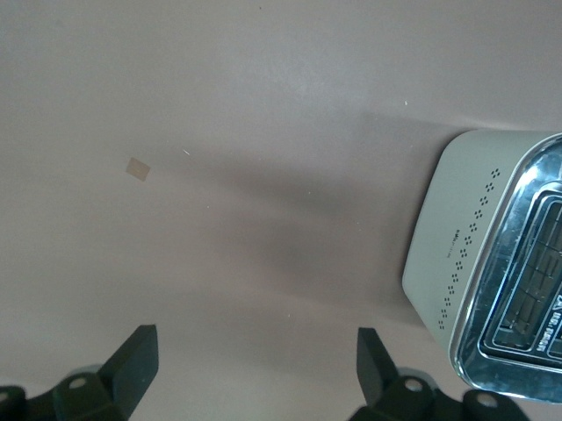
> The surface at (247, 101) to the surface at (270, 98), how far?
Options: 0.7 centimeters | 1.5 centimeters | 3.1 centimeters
3.1 centimeters
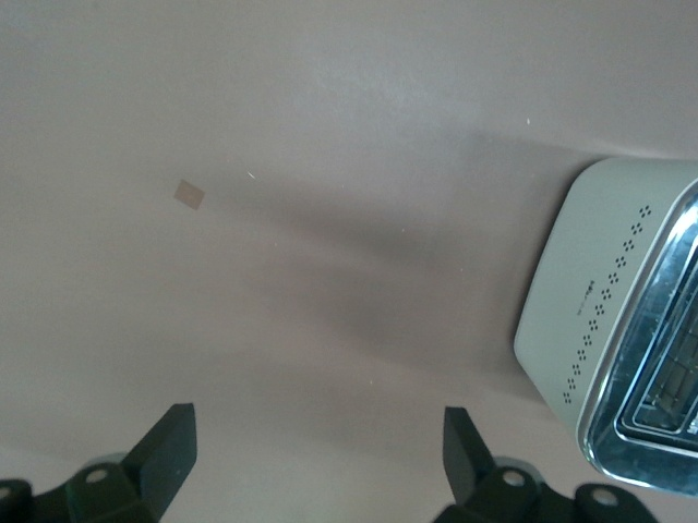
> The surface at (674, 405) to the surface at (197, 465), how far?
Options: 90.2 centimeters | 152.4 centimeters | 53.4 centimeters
53.4 centimeters
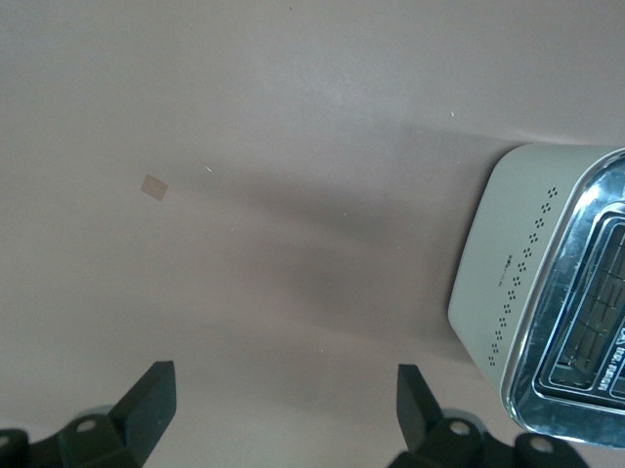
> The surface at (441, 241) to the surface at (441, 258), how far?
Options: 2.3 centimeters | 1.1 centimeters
2.3 centimeters
